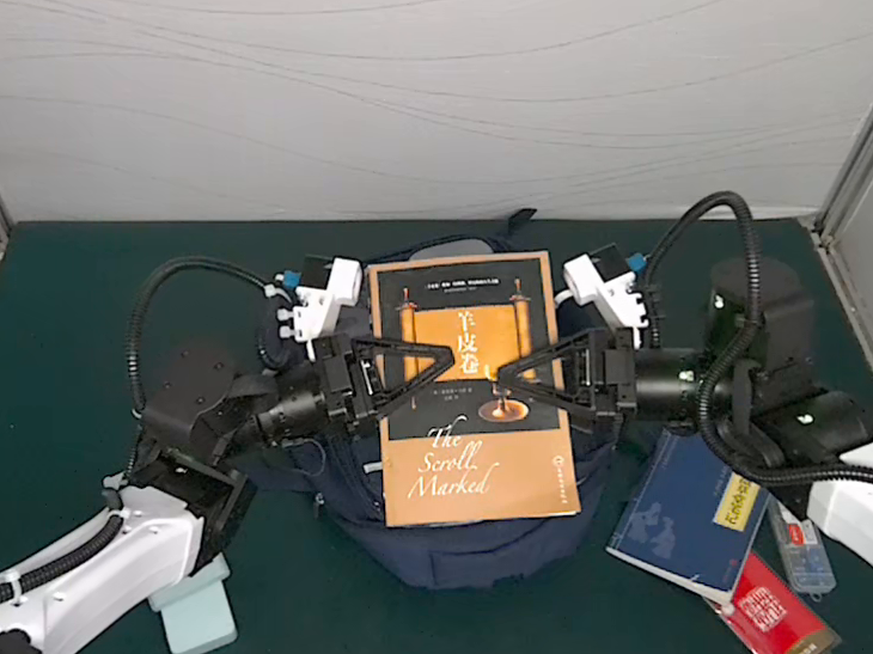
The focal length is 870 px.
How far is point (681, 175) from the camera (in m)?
1.22
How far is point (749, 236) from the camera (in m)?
0.58
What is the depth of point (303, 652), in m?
0.86
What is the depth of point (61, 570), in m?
0.51
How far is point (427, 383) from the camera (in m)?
0.67
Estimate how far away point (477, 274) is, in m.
0.70
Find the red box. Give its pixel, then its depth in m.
(781, 628), 0.880 m
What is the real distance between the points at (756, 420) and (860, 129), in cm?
74.2
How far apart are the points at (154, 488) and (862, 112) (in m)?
1.02
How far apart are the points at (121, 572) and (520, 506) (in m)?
0.29
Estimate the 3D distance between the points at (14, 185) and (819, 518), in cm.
106.8
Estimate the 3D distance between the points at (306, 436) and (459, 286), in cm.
17.0
